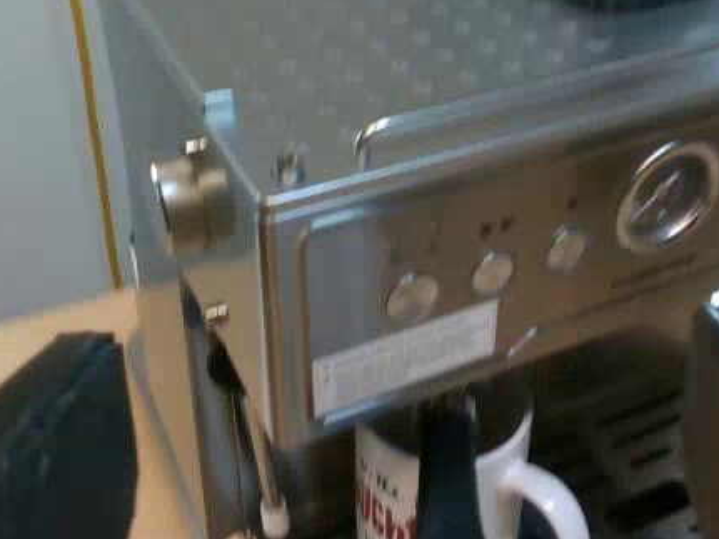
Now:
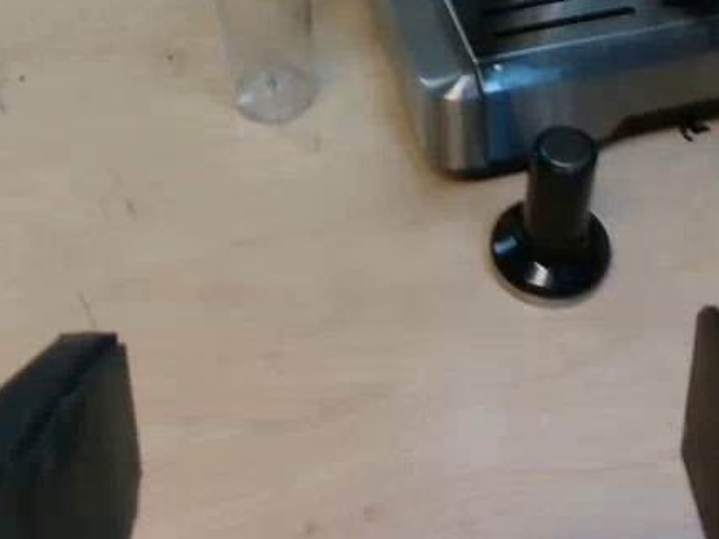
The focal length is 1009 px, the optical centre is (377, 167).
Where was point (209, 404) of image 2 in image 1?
out of view
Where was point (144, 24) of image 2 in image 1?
out of view
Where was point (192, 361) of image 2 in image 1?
out of view
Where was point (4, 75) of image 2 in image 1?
out of view
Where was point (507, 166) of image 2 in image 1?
out of view
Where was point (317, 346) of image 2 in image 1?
out of view
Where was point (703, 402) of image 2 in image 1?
on the gripper
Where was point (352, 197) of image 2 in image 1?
out of view
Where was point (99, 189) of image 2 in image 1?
out of view
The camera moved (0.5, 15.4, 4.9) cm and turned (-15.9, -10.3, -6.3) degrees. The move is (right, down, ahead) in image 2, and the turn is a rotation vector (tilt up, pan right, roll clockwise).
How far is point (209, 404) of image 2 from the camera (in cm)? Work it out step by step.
Match in image 1: out of view, so can't triangulate
Estimated depth: about 38.2 cm
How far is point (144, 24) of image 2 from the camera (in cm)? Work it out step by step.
Match in image 1: out of view, so can't triangulate
Estimated depth: about 52.6 cm
